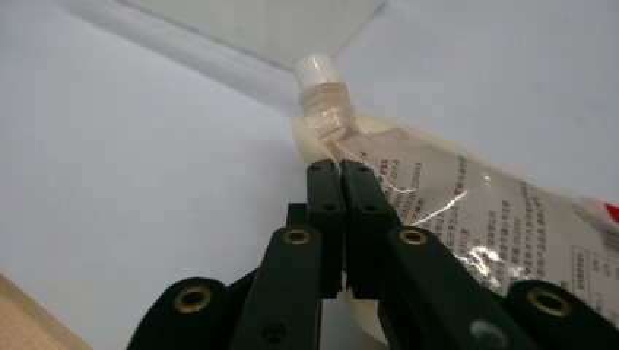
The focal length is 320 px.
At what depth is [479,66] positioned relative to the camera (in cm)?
21.1

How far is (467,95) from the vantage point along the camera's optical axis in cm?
19.5

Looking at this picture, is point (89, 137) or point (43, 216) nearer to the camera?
point (43, 216)

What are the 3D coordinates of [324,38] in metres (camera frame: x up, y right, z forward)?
(0.079, 0.009, 0.183)

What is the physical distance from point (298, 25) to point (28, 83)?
177 mm

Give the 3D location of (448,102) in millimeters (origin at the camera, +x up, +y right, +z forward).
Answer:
(44, 85, 191)

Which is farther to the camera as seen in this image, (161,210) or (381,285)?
(161,210)

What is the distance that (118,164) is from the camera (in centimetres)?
16.6

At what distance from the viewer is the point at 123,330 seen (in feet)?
0.40

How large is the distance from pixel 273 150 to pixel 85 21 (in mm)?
198

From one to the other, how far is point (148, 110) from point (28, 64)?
10.2 centimetres

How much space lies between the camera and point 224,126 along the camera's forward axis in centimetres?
18.1

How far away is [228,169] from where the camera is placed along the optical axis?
16.4 cm

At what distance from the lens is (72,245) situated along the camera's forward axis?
0.14m

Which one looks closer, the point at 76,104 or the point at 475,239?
the point at 475,239

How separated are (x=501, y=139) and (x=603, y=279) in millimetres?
105

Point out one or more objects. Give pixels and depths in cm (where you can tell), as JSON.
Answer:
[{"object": "white screw cap", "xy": [317, 70]}, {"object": "pouch", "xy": [429, 197], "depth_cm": 10.1}]

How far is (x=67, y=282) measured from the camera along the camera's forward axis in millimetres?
132
